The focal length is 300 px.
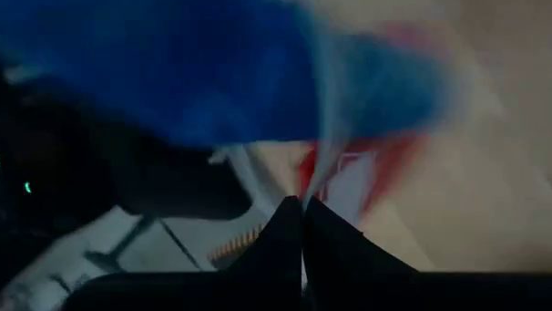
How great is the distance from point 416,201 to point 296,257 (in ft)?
0.921

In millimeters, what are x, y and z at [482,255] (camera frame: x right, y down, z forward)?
(205, 100, 294)

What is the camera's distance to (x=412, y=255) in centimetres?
33.6

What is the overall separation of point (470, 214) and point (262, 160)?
0.235 metres

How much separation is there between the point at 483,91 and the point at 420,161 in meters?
0.080

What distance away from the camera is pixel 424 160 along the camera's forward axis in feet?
0.932

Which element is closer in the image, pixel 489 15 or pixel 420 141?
pixel 489 15

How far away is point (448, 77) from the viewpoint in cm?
24.3

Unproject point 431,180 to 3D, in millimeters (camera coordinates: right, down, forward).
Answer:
(151, 24, 288)

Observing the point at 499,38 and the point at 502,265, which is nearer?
the point at 499,38

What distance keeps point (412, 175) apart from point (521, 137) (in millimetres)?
92

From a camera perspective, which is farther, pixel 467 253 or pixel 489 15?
pixel 467 253

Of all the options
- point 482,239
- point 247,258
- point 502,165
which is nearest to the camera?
point 247,258

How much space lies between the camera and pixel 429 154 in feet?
0.915

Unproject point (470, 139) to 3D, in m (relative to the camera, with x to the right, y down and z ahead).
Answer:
(0.168, -0.014, 0.256)

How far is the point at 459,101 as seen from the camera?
0.247 m

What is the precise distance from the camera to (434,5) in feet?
0.738

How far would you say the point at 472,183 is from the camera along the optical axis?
0.271 m

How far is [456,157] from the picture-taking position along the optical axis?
267 millimetres

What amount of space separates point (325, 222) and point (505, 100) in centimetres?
23.2

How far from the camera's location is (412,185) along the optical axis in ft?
0.985

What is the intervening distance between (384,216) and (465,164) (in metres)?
0.101

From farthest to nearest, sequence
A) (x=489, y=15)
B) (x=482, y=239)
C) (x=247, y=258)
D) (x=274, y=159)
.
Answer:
(x=274, y=159)
(x=482, y=239)
(x=489, y=15)
(x=247, y=258)
